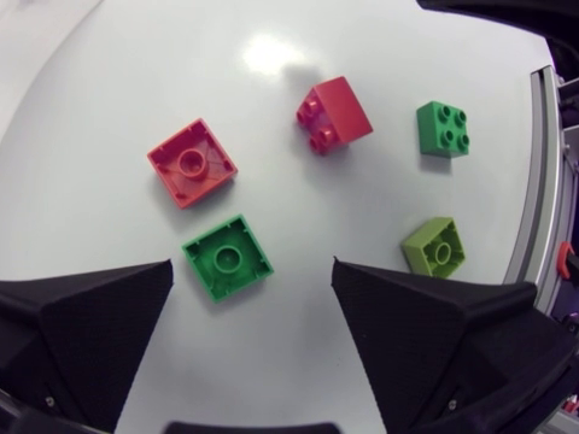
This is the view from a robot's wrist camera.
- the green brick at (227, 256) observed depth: 12.8cm
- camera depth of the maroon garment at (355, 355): not in the image
